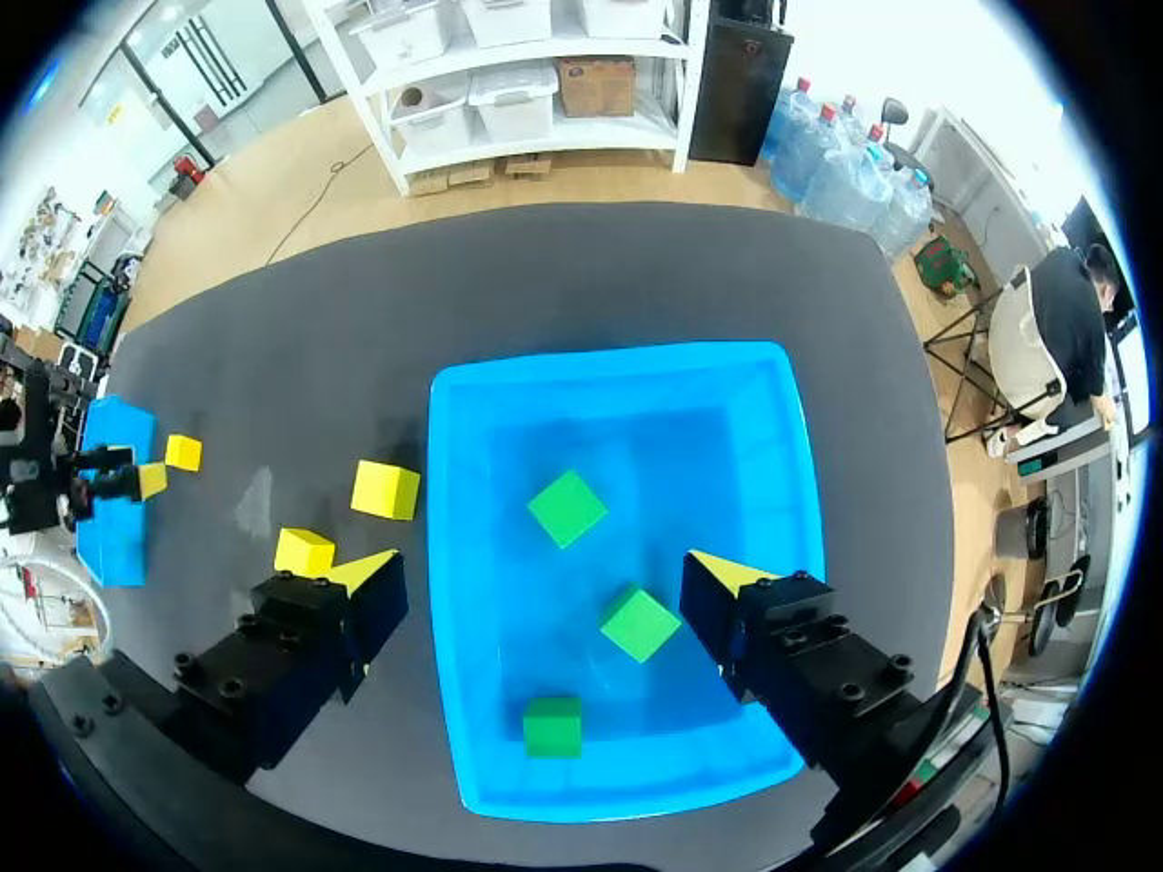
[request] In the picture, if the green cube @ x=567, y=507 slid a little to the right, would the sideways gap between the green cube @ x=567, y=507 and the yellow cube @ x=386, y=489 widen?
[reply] yes
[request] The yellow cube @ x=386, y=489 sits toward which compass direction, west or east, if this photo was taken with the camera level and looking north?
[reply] west
